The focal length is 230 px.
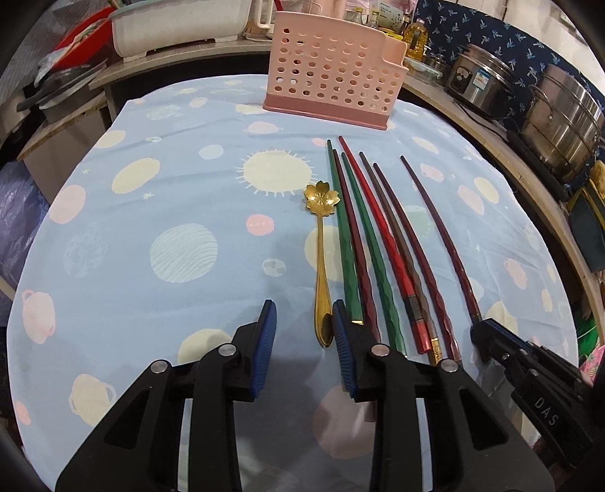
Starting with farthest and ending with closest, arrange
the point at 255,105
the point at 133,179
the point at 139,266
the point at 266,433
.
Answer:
the point at 255,105 → the point at 133,179 → the point at 139,266 → the point at 266,433

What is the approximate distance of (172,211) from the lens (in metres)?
0.154

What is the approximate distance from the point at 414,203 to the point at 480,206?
127 mm

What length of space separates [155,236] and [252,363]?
0.118 meters

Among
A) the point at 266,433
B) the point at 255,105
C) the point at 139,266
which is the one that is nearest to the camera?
the point at 266,433

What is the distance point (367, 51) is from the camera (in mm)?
203

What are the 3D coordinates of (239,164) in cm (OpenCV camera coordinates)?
(-5.7, -7.3, 19.5)

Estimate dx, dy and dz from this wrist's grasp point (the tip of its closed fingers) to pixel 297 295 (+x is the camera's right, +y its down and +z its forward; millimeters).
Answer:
(-3, -6, 4)

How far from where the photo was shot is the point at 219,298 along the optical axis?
12.5 centimetres

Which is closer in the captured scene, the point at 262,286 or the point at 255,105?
the point at 262,286

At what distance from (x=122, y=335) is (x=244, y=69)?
0.645 m

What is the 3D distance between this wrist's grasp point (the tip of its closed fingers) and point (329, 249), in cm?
4.5

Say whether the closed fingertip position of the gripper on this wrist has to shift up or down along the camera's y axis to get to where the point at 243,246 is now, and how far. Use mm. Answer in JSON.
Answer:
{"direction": "up", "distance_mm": 34}

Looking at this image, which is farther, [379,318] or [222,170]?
[222,170]

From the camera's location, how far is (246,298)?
0.128 metres

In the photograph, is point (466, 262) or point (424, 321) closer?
point (424, 321)

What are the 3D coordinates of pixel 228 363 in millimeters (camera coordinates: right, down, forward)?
(-26, 41, 70)

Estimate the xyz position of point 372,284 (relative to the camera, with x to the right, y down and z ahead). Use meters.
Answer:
(0.046, 0.025, 0.147)

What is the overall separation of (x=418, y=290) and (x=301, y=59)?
282 mm

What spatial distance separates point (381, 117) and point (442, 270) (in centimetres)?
24.1

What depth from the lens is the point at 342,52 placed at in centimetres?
20.7

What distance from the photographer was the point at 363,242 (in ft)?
0.546

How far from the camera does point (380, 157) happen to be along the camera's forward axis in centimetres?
24.4

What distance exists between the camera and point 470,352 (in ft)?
0.404

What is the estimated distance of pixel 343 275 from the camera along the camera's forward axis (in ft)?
0.480

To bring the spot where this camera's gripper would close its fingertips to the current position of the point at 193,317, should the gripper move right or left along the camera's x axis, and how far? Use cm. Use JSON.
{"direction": "left", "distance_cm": 6.1}

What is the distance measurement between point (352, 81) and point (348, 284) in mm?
262
